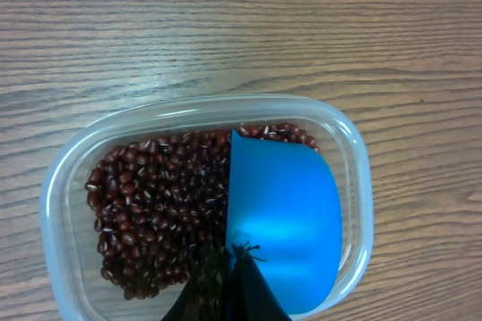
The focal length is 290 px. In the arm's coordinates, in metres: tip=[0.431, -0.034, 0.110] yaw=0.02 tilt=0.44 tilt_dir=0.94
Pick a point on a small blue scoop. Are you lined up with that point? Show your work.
Small blue scoop: pixel (285, 210)
Going straight down, the gripper lands at: (201, 212)
Error right in the image ≈ 0.023 m
Error up in the image ≈ 0.015 m
Image right, in the arm's axes = (cos(yaw), sin(yaw)) = (cos(0.02), sin(0.02)) = (1.000, 0.020)
Image up, in the arm's axes = (-sin(yaw), cos(yaw)) = (-0.020, 1.000)
Move = error right * image right + error up * image up = 0.023 * (1.000, 0.020) + 0.015 * (-0.020, 1.000) = (0.023, 0.015) m
Target = tip + move = (0.431, -0.034) + (0.023, 0.015) = (0.454, -0.019) m
Distance to move = sqrt(0.023^2 + 0.015^2) = 0.027 m
Lined up (within 0.02 m)? 0.027 >= 0.02, so no
